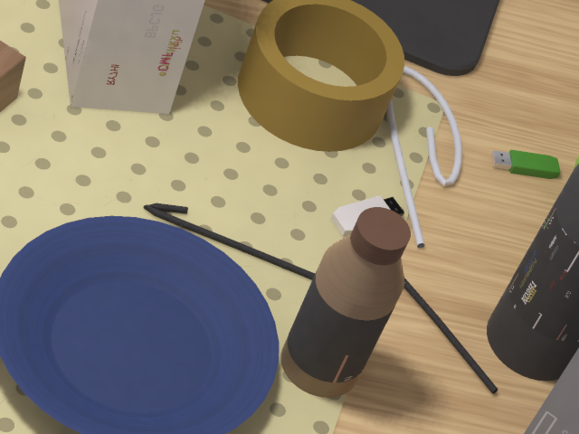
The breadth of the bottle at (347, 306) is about 47 millimetres.
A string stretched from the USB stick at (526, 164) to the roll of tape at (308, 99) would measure 167 millimetres.
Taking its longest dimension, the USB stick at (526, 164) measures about 47 millimetres.
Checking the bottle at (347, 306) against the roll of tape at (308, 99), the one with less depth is the bottle.
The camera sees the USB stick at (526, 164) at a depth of 1194 millimetres.
